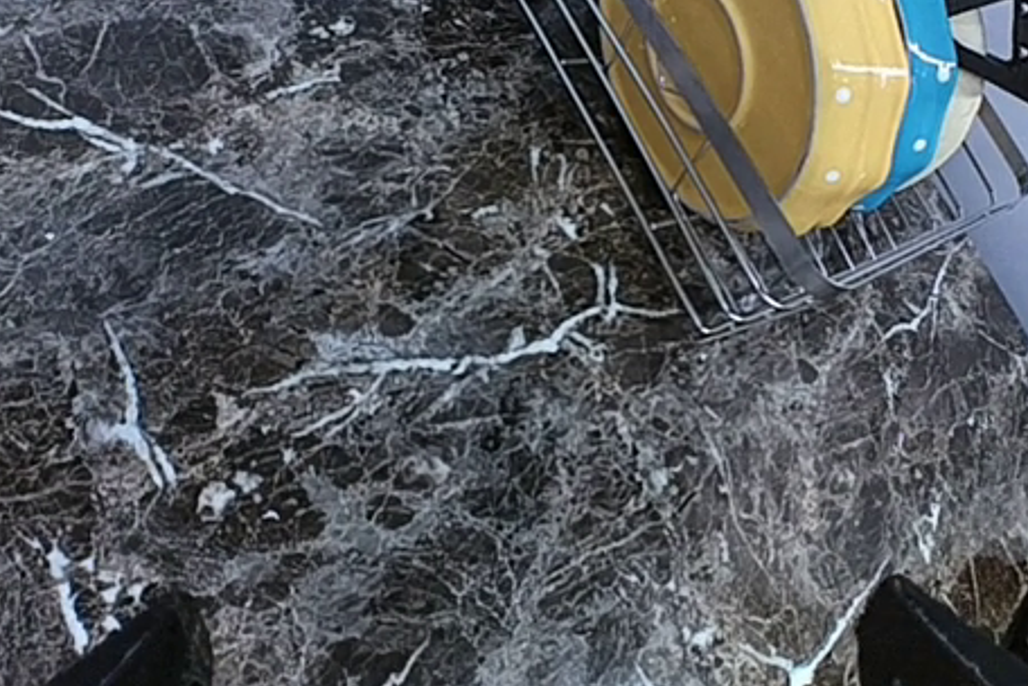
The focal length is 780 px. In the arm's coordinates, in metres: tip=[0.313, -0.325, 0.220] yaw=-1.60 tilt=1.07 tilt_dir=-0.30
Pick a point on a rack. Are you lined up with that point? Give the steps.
Rack: at (731, 276)
Where the gripper would land if it went straight down: (289, 657)
Error right in the image ~ 0.228 m
Error up in the image ~ 0.215 m
Image right, in the arm's axes = (cos(yaw), sin(yaw)) = (cos(-1.60), sin(-1.60)) = (-0.029, -1.000)
Image up, in the arm's axes = (-sin(yaw), cos(yaw)) = (1.000, -0.029)
Move = error right * image right + error up * image up = 0.228 * (-0.029, -1.000) + 0.215 * (1.000, -0.029) = (0.208, -0.234) m
New position = tip + move = (0.313, -0.325) + (0.208, -0.234) = (0.521, -0.559) m
Length of the move = sqrt(0.208**2 + (-0.234)**2) = 0.313 m
Lined up (within 0.02 m)? 0.313 >= 0.02, so no
